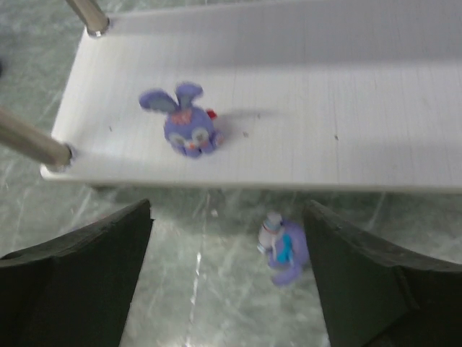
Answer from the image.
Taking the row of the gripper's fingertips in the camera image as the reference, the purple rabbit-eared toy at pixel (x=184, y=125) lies above it.
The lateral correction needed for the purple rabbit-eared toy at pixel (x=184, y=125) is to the left.
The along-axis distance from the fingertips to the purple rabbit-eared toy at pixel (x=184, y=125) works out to 0.07 m.
